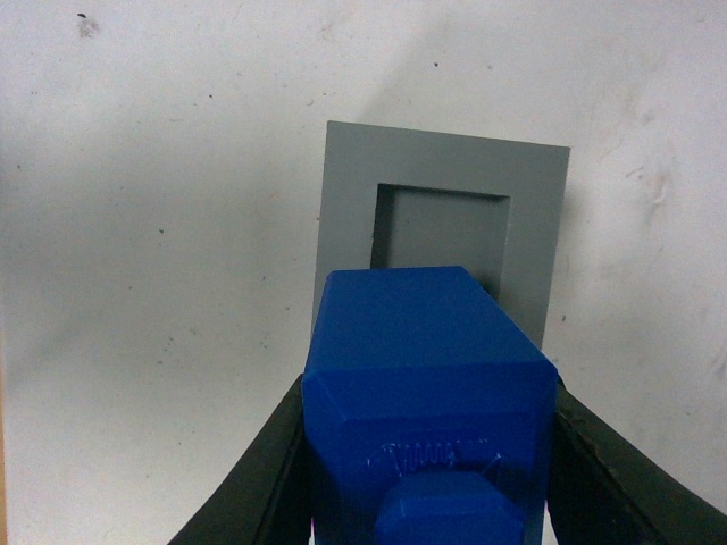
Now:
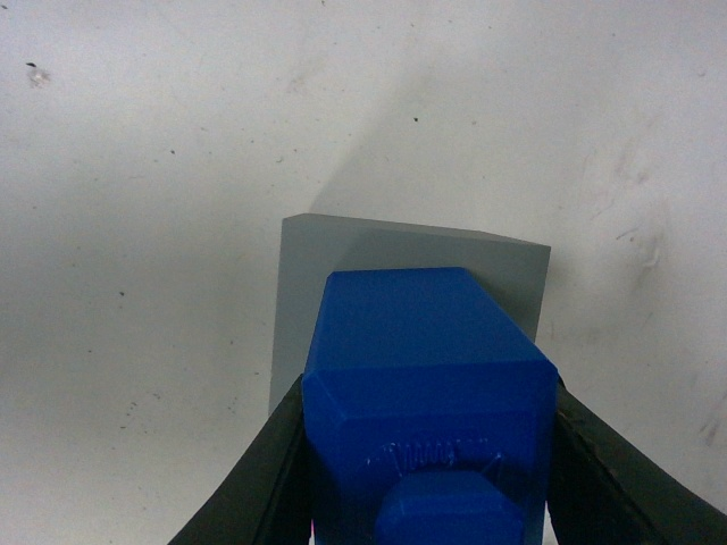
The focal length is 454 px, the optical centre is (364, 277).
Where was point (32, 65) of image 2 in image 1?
[82, 15]
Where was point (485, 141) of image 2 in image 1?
[500, 83]
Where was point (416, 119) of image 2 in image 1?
[436, 64]
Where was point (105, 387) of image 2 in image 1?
[144, 323]
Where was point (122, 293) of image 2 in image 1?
[161, 231]
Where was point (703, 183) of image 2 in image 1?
[706, 123]
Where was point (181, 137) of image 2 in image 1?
[218, 82]
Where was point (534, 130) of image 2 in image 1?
[545, 73]
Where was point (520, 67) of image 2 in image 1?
[531, 15]
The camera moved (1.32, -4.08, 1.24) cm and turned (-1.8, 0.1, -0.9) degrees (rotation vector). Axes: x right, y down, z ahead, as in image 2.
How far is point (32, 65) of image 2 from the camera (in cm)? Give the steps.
Match in image 1: (82, 15)
Lens distortion: small
Corrected for the turn = (82, 15) rotated by (1.8, -0.1, 0.9) degrees = (80, -9)
Disparity in y = -9 - 65 = -74 px
Pixels from centre = -9 - 277 = -286 px
Depth = (focal length * move down - pixels from centre * move ahead) / disparity = (454 * (-4.08) - (-286) * 1.24) / (-74) = (-1852.32 - (-354.64)) / (-74) = -1497.68 / (-74) = 20.2 cm
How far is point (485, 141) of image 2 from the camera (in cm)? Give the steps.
Match in image 1: (500, 83)
Lens distortion: small
Corrected for the turn = (500, 83) rotated by (1.8, -0.1, 0.9) degrees = (504, 68)
Disparity in y = 68 - 141 = -73 px
Pixels from centre = 68 - 277 = -209 px
Depth = (focal length * move down - pixels from centre * move ahead) / disparity = (454 * (-4.08) - (-209) * 1.24) / (-73) = (-1852.32 - (-259.16)) / (-73) = -1593.16 / (-73) = 21.8 cm
